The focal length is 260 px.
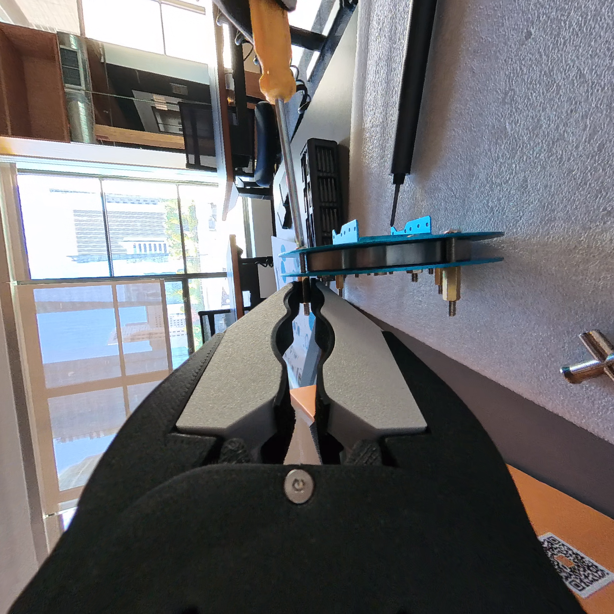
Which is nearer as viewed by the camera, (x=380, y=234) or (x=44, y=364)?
(x=380, y=234)

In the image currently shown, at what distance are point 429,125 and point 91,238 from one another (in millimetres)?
3814

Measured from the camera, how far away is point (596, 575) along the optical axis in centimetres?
8.9

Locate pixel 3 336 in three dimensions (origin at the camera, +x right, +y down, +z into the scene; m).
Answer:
(-2.910, 0.287, 2.469)

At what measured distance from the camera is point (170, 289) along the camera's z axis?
126.93 inches

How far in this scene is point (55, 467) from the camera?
2839mm

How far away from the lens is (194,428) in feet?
0.212

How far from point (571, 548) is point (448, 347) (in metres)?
0.108

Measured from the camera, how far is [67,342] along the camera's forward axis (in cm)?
286.7

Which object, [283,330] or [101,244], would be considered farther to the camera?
[101,244]

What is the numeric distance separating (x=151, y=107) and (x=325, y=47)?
304.6 cm

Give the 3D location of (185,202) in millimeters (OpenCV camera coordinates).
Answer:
(-1547, -1335, 3283)

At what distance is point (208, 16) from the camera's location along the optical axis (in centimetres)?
132.5

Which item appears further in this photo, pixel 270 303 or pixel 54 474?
pixel 54 474

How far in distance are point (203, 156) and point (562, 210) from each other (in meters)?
2.529

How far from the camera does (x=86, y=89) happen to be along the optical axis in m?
2.848

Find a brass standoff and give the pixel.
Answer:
(306, 297)

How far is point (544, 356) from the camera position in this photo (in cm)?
13.1
